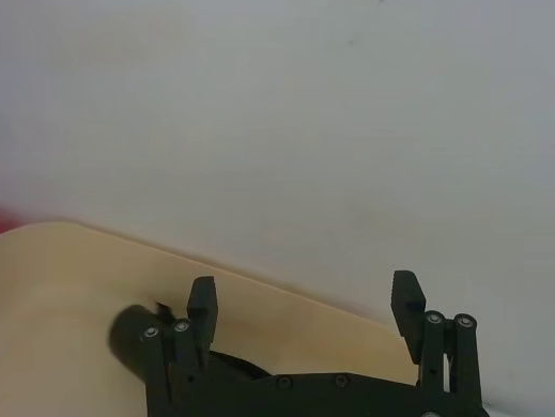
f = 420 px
<question>What distance is the point at [34, 83] from the camera at?</question>
<answer>28.3 cm</answer>
<question>Which is closest to the camera between the point at [202, 92] and the point at [504, 339]?</question>
<answer>the point at [202, 92]</answer>
<question>How far does the point at [480, 274] lie from the point of view of this shot?</question>
<answer>28.3 cm</answer>
<question>The point at [277, 221] vs the point at [338, 79]: is the first one farther from the camera? Answer yes or no.</question>
<answer>yes</answer>
<question>The point at [433, 194] is how far from the camera?</question>
<answer>25.5 cm</answer>
<question>What's the as-the-crow-flies distance from the point at [480, 274] to the point at [34, 83]?</question>
<answer>32.9 cm</answer>
<question>Please give distance of the point at [202, 92] from the point at [433, 194].</question>
<answer>15.4 cm</answer>
